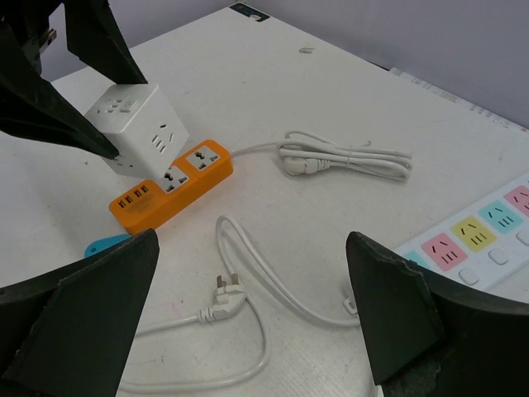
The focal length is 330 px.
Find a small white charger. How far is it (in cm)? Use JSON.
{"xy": [133, 115], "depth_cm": 25.1}
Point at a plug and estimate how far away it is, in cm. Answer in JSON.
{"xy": [230, 297], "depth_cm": 31.6}
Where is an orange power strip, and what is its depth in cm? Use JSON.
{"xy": [151, 203], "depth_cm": 38.0}
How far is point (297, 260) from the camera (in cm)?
36.2
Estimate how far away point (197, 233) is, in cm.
38.8
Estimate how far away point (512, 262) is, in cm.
31.6
